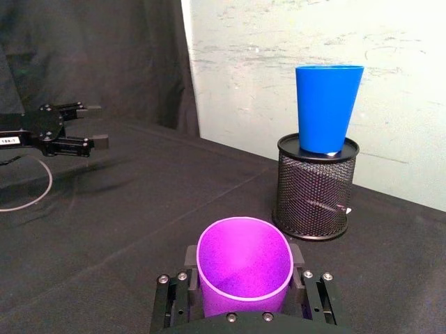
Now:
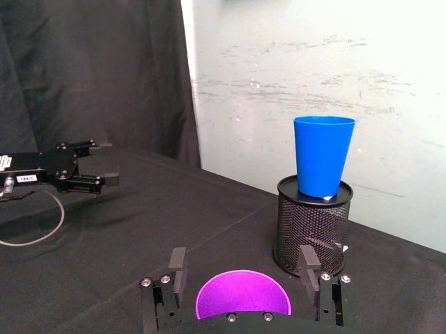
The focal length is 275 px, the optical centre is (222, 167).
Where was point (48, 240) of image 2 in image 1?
[38, 207]
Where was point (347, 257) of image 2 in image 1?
[350, 219]
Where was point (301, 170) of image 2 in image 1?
[303, 124]
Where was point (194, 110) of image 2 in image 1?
[191, 80]
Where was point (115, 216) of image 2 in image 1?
[108, 183]
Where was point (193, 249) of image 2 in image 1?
[189, 213]
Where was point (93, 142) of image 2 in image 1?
[80, 105]
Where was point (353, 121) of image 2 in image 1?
[361, 67]
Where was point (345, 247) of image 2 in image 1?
[349, 209]
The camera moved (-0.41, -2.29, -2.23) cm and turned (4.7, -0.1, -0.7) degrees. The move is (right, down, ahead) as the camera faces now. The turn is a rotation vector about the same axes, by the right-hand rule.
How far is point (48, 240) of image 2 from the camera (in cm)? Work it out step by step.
Match in image 1: (38, 207)
Lens distortion: small
With the camera's turn undone = (38, 207) rotated by (-4.7, 0.1, 0.7) degrees = (35, 228)
Shift in x = 35 - 48 = -13 px
Pixels from centre = 35 - 222 = -187 px
Depth = (focal length * move right - pixels from centre * move ahead) / shift = (275 * (-0.41) - (-187) * (-2.23)) / (-13) = (-112.75 - 417.01) / (-13) = -529.76 / (-13) = 40.8 cm
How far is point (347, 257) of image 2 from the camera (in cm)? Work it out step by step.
Match in image 1: (350, 219)
Lens distortion: small
With the camera's turn undone = (350, 219) rotated by (-4.7, 0.1, 0.7) degrees = (352, 244)
Shift in y = 244 - 257 = -13 px
Pixels from centre = 244 - 167 = 77 px
Depth = (focal length * move down - pixels from centre * move ahead) / shift = (275 * (-2.29) - 77 * (-2.23)) / (-13) = (-629.75 - (-171.71)) / (-13) = -458.04 / (-13) = 35.2 cm
